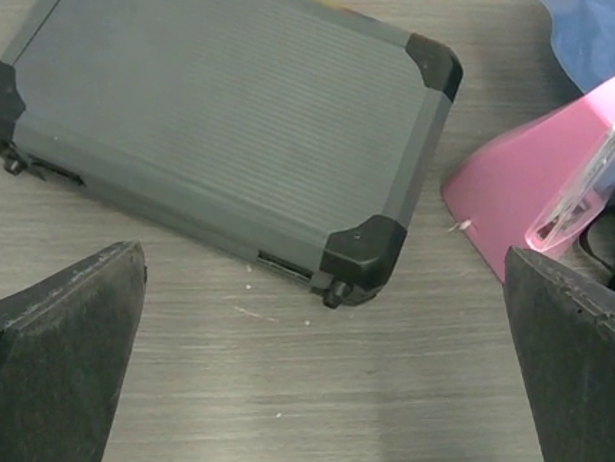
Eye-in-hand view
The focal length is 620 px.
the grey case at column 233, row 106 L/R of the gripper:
Left
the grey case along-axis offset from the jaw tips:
26cm
